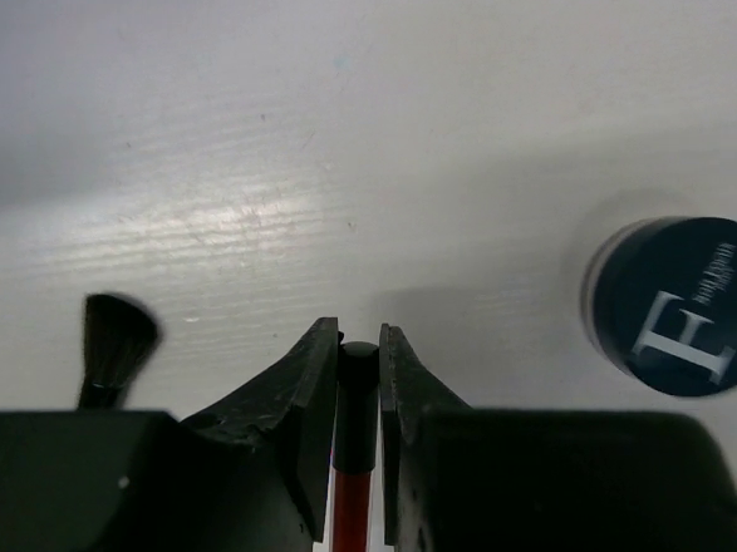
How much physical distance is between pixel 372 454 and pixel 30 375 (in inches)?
5.66

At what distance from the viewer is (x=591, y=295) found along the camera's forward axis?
177mm

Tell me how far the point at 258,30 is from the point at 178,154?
0.054 metres

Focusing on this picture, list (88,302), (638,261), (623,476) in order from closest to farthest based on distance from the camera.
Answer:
1. (623,476)
2. (638,261)
3. (88,302)

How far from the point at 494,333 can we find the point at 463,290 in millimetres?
21

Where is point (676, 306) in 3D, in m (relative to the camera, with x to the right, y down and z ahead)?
(0.104, 0.010, 0.163)

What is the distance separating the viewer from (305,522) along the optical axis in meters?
0.084

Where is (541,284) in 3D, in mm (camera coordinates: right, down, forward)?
(67, 3, 189)

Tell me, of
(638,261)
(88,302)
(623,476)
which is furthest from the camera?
(88,302)

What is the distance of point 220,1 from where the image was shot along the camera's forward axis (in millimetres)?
179

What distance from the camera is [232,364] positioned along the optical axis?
19.4cm

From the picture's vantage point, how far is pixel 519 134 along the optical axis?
0.183 meters

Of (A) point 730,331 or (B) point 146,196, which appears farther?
(B) point 146,196

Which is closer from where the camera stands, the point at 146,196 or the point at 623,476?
the point at 623,476

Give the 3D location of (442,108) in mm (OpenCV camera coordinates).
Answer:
(27, -62, 182)

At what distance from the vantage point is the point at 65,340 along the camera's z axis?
193 mm

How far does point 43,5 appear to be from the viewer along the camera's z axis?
180 mm

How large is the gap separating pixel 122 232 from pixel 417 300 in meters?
0.115

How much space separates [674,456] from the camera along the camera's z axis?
0.103ft

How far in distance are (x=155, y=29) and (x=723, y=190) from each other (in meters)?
0.221

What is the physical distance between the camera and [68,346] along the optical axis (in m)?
0.194

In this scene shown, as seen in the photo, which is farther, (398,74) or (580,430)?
(398,74)

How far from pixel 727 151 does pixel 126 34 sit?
22.8 centimetres
